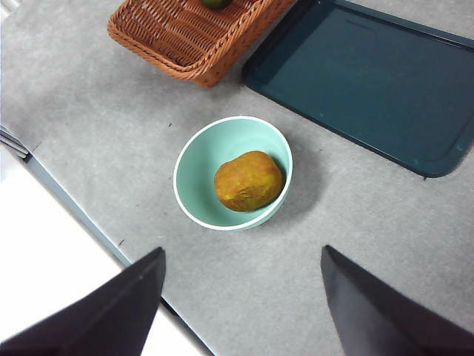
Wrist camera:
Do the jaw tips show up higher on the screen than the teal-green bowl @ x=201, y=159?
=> No.
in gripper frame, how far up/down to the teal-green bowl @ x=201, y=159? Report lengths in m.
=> Down: 0.042 m.
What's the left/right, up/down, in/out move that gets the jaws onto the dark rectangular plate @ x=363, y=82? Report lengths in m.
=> Right: 0.135 m, up: 0.034 m, forward: 0.287 m.
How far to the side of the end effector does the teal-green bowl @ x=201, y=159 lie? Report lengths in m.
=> Left: 0.047 m.
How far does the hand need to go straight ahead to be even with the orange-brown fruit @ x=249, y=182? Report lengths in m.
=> 0.195 m.
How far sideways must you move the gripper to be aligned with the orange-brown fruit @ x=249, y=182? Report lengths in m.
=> Right: 0.006 m.
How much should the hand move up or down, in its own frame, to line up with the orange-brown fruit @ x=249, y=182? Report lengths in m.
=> Down: 0.049 m.
